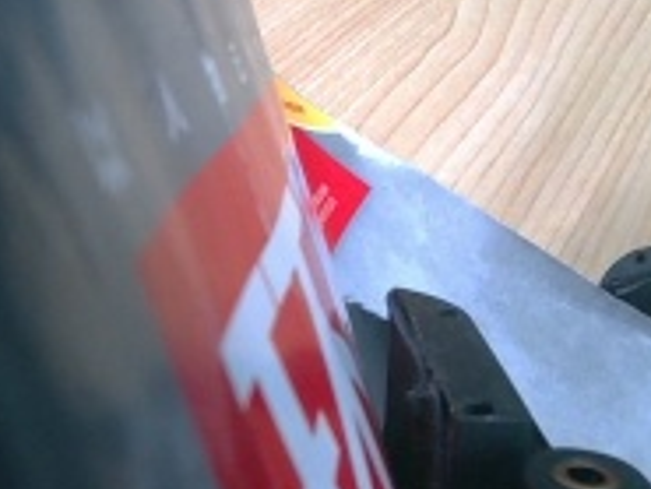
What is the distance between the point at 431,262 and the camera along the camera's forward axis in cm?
20.9

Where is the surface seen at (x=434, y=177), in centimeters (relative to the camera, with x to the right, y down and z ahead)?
(3.1, -1.9, 22.7)

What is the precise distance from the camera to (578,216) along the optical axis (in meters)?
0.238

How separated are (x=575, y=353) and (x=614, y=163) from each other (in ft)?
0.266

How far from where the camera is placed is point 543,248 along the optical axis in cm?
22.7

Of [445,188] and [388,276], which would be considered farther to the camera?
[445,188]

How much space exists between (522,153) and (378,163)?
0.171ft

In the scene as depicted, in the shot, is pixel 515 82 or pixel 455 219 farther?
pixel 515 82

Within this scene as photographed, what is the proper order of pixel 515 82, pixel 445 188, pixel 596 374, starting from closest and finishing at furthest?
pixel 596 374 < pixel 445 188 < pixel 515 82

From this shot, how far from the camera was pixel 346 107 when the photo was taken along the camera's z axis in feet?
0.756

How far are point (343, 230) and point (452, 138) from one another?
0.055m

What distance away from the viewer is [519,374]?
0.198m

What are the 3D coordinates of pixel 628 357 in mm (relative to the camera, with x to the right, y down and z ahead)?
(79, 30, 205)

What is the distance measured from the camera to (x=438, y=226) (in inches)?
8.49

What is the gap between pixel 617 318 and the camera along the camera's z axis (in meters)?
0.207

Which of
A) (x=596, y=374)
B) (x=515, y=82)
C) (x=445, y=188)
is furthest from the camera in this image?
(x=515, y=82)

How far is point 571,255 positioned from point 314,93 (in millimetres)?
89

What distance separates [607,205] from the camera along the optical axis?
0.245 meters

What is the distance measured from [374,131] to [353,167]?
0.018 metres

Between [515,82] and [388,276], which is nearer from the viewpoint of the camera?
[388,276]

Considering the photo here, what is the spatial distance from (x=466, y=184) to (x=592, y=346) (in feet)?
0.194

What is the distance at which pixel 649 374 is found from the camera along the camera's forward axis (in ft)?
0.670

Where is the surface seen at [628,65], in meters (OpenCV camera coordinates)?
(0.107, -0.063, 0.286)
